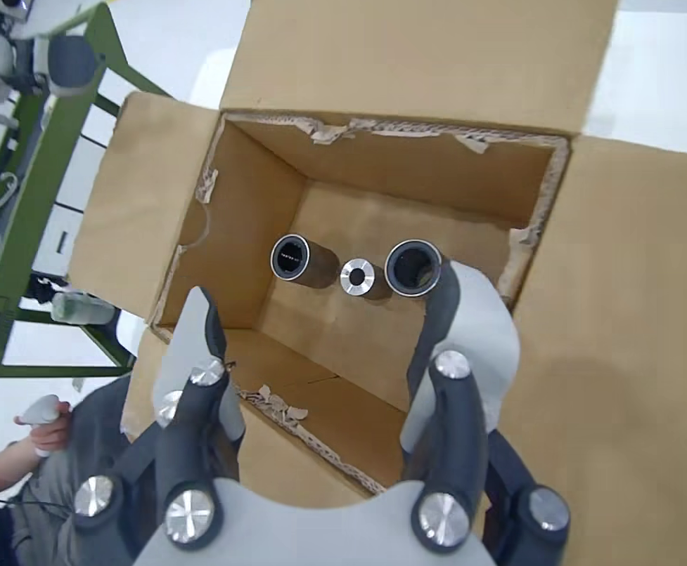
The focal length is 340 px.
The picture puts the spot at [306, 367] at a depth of 15 inches.
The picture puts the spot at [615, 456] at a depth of 6 inches.
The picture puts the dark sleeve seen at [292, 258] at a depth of 15 inches.
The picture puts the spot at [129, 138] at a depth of 13 inches.
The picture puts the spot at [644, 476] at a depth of 6 inches.
